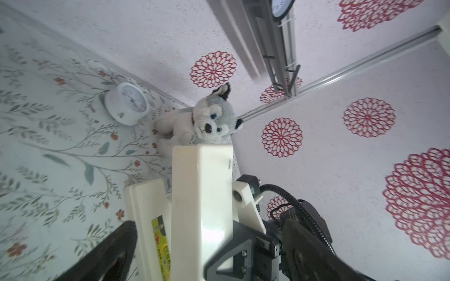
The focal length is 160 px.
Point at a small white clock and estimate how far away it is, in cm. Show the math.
Pixel: (127, 103)
Edge pixels: (111, 116), (141, 90)
Size in pixels = sqrt((141 - 111)**2 + (116 - 90)**2) = 40 px
True size ~ 9.5 cm
Depth = focal length * true size / size in pixels = 160 * 9.5 / 40 = 38.0 cm
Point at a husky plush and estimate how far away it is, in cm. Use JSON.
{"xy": [209, 119], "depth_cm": 38.2}
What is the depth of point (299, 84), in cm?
79.0
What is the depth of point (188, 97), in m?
0.678
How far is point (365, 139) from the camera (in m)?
0.700
